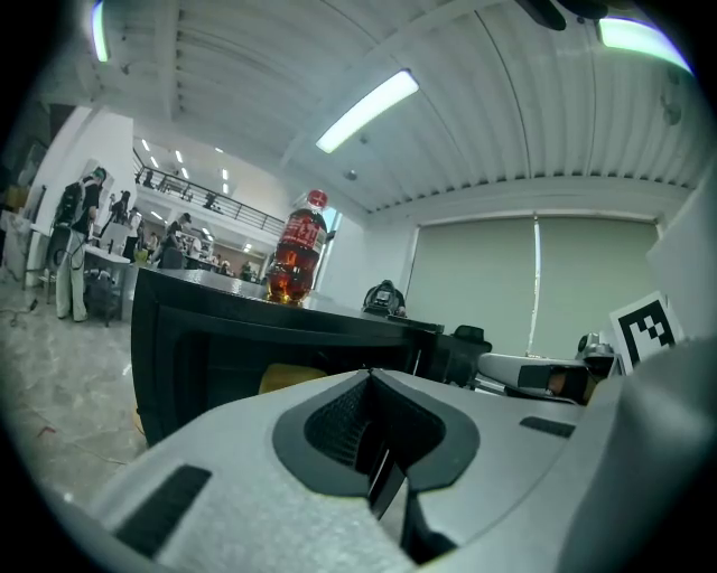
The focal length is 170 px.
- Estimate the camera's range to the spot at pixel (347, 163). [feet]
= 6.7
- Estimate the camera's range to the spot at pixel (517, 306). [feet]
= 4.9
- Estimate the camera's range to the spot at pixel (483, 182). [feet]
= 5.6
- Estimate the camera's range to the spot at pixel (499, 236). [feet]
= 5.8
